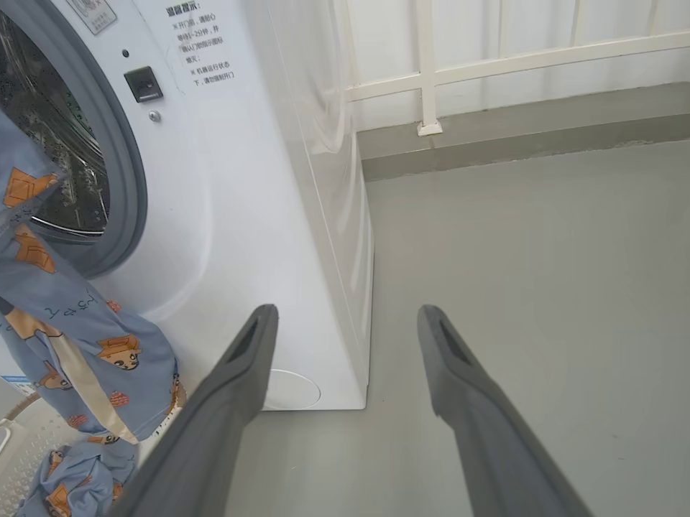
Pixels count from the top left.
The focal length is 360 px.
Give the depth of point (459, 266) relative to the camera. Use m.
0.679 m or so.
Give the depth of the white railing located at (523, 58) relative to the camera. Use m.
0.870 m or so.
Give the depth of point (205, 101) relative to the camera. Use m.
0.234 m or so.
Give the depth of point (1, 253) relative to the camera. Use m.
0.277 m or so.
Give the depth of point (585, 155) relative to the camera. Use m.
0.865 m or so.
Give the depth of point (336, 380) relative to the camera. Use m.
0.452 m or so.
